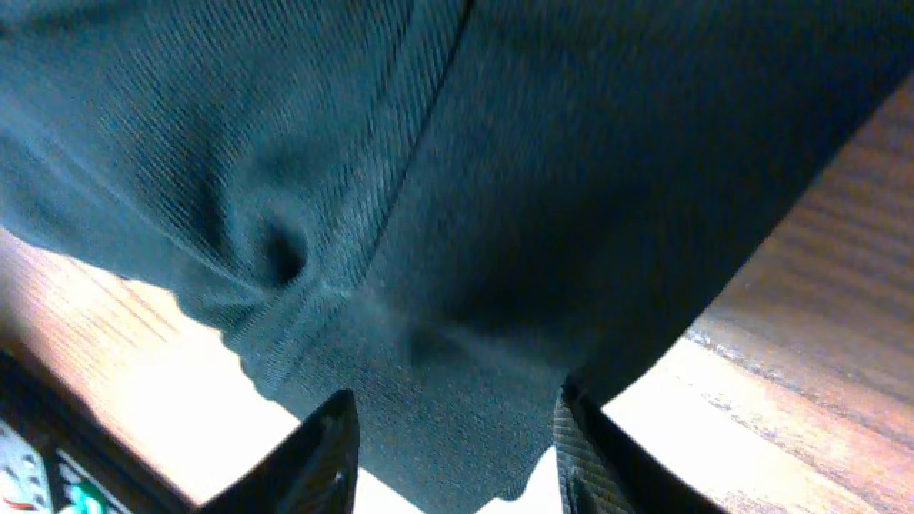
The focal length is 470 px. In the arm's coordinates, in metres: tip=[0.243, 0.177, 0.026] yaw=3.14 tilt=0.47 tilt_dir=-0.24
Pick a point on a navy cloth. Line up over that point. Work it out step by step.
Navy cloth: at (449, 192)
Spot straight below the gripper: (507, 350)
Error right in the picture: about -0.014 m
Error up in the picture: about 0.042 m
Picture right, in the arm's axes = (cos(yaw), sin(yaw)) = (cos(3.14), sin(3.14)) = (-1.000, 0.002)
Picture up, in the arm's axes = (-sin(yaw), cos(yaw)) = (-0.002, -1.000)
Move = error right * picture right + error up * picture up = -0.014 * (-1.000, 0.002) + 0.042 * (-0.002, -1.000) = (0.014, -0.042) m
New position = tip + move = (0.243, 0.177) + (0.014, -0.042) = (0.257, 0.135) m
Distance to move = sqrt(0.014^2 + (-0.042)^2) = 0.044 m
Already lined up (within 0.02 m)? 0.044 >= 0.02, so no
